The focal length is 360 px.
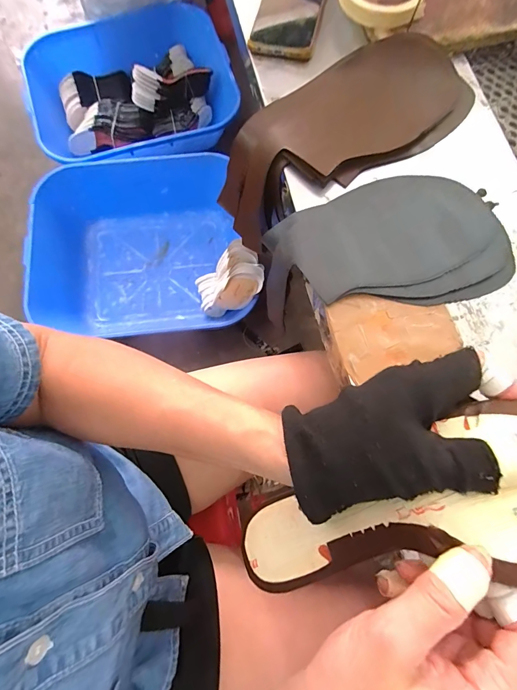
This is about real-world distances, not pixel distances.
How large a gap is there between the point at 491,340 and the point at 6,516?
0.366 m

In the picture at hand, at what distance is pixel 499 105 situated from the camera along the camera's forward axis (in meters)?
0.417

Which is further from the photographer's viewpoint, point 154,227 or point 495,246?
point 154,227

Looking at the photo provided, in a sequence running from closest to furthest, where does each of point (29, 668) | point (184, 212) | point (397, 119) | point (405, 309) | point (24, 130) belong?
point (29, 668) < point (405, 309) < point (397, 119) < point (184, 212) < point (24, 130)

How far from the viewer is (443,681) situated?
0.145m

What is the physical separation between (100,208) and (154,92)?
0.406m

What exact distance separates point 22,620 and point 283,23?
658 millimetres

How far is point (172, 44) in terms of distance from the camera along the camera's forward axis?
120.2 cm

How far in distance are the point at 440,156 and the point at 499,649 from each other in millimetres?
403

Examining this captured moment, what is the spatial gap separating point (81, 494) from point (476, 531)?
8.36 inches

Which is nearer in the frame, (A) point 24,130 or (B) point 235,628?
(B) point 235,628

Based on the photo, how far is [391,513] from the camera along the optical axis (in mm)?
198

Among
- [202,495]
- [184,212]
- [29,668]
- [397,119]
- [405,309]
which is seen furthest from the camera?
[184,212]

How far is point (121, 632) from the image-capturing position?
0.211 meters

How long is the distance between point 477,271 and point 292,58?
0.314 metres

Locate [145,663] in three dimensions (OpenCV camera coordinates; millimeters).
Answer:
(-94, 265, 302)

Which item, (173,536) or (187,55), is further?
(187,55)

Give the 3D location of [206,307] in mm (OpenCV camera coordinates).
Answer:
(-145, -106, 1011)

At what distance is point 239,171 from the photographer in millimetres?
419

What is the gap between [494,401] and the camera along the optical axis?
195 mm

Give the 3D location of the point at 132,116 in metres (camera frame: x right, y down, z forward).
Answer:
(-0.415, -0.751, 1.189)

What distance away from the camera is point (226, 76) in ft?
3.715

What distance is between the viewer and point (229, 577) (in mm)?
408
